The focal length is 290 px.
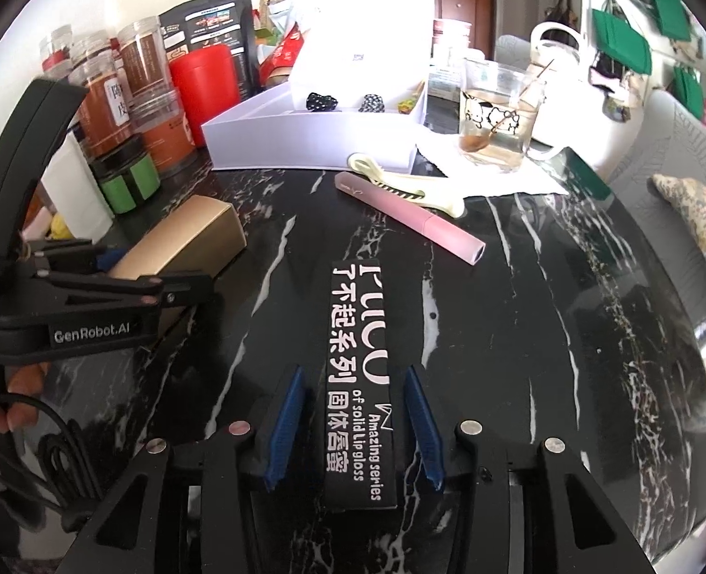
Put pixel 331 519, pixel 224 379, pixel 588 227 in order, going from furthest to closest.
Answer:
pixel 588 227 → pixel 224 379 → pixel 331 519

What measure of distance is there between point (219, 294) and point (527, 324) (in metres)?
0.184

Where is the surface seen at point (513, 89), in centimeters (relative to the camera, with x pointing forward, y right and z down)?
(17.7, 13.6, -16.9)

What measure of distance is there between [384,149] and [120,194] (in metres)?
0.287

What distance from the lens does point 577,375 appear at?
11.7cm

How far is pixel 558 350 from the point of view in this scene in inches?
5.05

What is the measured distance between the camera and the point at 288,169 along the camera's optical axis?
10.64 inches

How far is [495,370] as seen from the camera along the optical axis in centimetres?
12.6

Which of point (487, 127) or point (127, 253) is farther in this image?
point (487, 127)

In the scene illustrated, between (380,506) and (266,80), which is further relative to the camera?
(266,80)

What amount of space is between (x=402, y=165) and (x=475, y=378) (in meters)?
0.190

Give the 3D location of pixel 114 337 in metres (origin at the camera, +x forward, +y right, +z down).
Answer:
(0.082, -0.092, 0.019)

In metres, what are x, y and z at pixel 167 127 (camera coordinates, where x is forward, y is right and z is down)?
(0.263, -0.227, -0.197)

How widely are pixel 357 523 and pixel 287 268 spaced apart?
14.5 cm

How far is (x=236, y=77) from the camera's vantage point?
320 mm

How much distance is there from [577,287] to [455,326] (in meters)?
0.102

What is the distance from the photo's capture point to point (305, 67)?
37.5 centimetres

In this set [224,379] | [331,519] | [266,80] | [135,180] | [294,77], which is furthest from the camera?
[266,80]

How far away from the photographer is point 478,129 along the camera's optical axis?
22.4cm

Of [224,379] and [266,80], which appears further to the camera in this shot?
[266,80]

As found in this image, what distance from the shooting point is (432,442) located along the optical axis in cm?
7.3

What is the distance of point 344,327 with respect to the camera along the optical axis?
4.96 inches

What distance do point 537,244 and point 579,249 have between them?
4.4 cm
